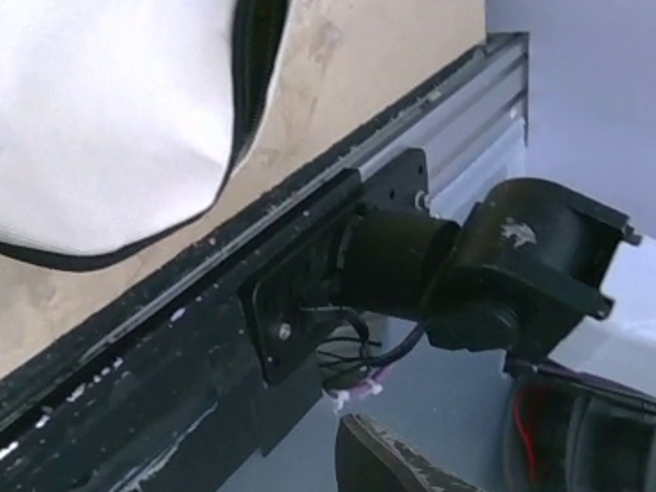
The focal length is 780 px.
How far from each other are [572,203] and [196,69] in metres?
0.24

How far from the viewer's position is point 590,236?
41.8 centimetres

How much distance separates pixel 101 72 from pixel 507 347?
0.904ft

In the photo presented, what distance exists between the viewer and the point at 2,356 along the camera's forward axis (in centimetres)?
29.5

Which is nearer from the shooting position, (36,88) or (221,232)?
(36,88)

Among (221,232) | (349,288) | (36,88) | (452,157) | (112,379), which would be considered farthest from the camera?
(452,157)

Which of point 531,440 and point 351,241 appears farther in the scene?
point 531,440

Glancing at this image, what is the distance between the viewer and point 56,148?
0.669 feet

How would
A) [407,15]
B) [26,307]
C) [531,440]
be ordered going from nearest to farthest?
[26,307] < [407,15] < [531,440]

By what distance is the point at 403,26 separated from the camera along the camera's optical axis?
20.84 inches

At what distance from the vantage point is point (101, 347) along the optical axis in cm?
34.0

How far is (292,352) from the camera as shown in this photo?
46.2cm

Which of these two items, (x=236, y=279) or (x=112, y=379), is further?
(x=236, y=279)

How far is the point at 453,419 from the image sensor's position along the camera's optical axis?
716mm

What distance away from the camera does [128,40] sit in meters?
0.22

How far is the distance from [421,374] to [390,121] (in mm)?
215

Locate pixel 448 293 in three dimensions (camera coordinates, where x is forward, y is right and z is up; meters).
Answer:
(0.421, 0.060, -0.025)

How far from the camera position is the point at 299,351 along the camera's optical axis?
466 millimetres

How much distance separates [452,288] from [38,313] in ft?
0.70

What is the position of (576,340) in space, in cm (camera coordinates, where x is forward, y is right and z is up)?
(40.4, 11.9, -4.7)

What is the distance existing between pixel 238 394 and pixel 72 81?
257 millimetres

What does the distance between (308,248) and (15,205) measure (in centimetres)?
26.7

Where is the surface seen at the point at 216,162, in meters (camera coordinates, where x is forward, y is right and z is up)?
(0.265, -0.039, 0.029)
